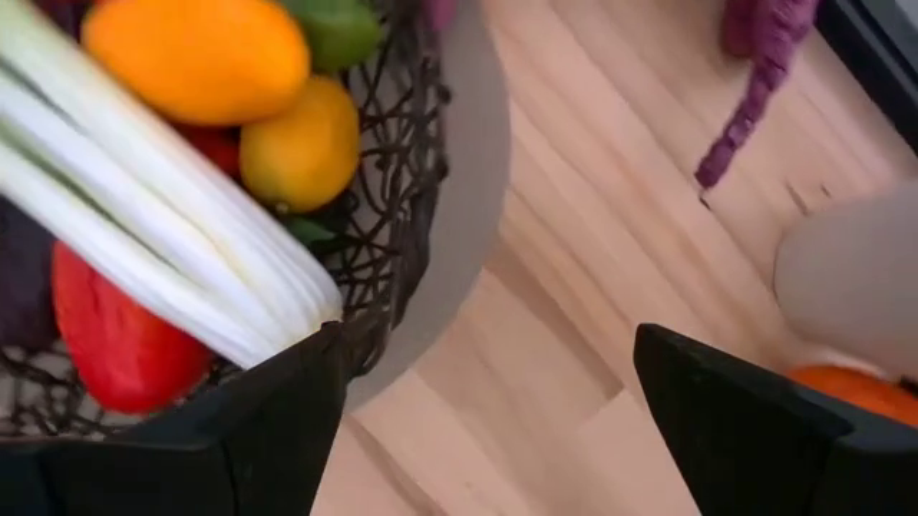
Where would you grab the lemon @ (301, 145), its left or right side, to pull it out toward the nearest side edge of the image? Format: JSON
=> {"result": "left"}
Were the wrist camera rolled upside down about its lens axis, would the lemon @ (301, 145) show up to the left or right of the red pepper @ (141, 363)? Format: JSON
=> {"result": "left"}
Sorting the image centre and the red pepper @ (141, 363) by x ascending, which comes first, the object or the centre? Format: JSON
=> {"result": "the object"}
After a horizontal flip of this photo, the gripper would be on which side of the dark aubergine @ (26, 313): right or left? Format: JSON
=> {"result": "left"}
